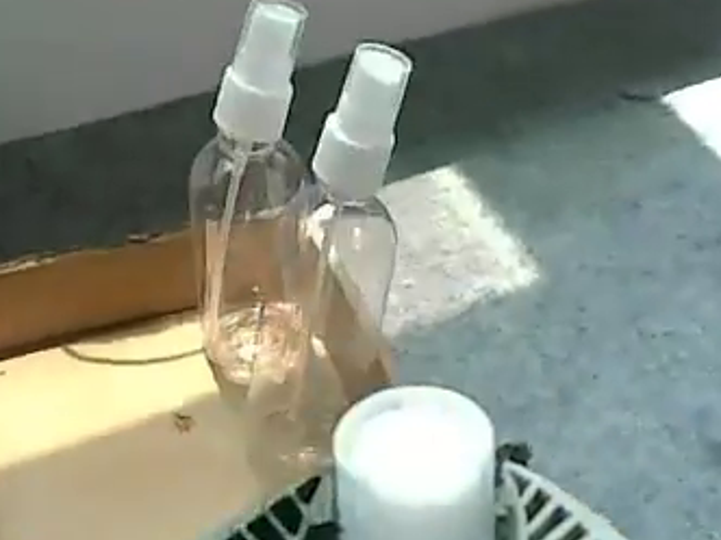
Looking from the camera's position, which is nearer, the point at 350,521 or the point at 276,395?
the point at 350,521

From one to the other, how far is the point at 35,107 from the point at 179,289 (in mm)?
139

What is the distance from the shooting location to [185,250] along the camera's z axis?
385mm

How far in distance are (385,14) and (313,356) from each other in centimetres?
23.0

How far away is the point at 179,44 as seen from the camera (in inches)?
19.25

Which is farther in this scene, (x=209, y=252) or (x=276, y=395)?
(x=276, y=395)

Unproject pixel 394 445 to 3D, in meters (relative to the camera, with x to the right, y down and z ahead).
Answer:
(0.004, 0.023, 0.125)

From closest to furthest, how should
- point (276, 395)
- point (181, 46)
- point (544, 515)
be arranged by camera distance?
point (544, 515), point (276, 395), point (181, 46)

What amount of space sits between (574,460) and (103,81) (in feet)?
0.934

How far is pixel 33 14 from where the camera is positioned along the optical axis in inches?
17.49

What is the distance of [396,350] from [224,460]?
87 millimetres

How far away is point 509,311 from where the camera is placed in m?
0.420

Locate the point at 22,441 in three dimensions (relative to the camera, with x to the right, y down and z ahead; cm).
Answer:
(-12.1, 6.2, 35.3)

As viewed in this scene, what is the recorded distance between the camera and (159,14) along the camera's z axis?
1.553 feet

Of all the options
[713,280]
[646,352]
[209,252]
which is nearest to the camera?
[209,252]

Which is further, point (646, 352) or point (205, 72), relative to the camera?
point (205, 72)

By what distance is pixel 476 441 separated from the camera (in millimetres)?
124

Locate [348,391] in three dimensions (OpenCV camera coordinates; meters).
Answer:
(-0.005, 0.047, 0.379)

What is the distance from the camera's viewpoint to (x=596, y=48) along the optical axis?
580 millimetres

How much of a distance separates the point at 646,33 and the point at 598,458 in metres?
0.324

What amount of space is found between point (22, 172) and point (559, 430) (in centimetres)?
26.9

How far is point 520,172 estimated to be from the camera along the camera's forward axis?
490 millimetres

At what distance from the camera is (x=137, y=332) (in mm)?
394
